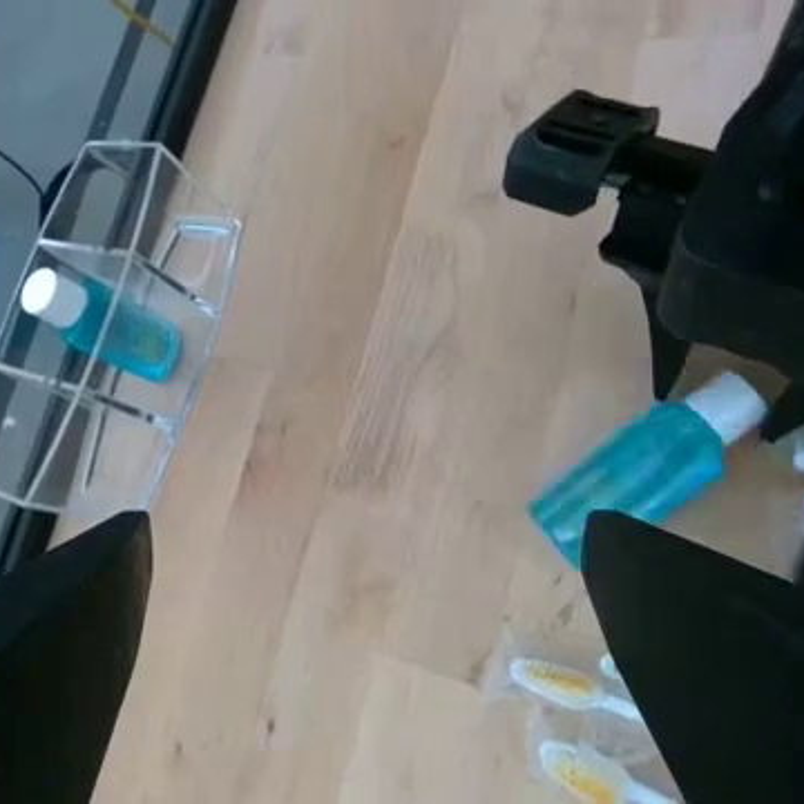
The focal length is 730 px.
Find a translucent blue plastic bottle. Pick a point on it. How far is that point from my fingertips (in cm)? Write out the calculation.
Where the fingertips would meet: pixel (365, 536), depth ≈ 11.0 cm
Translucent blue plastic bottle: pixel (657, 465), depth ≈ 25.6 cm
Forward = object depth - fingertip depth = 25.6 - 11.0 = 14.6 cm
Right of the fingertips ≈ 11.7 cm
Down from the fingertips ≈ 0.1 cm
Total distance = √(forward² + right² + down²) = √(14.6² + 11.7² + 0.1²) = 18.7 cm
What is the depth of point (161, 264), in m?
0.42
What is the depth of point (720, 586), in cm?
7.8
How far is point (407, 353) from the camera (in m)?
0.34
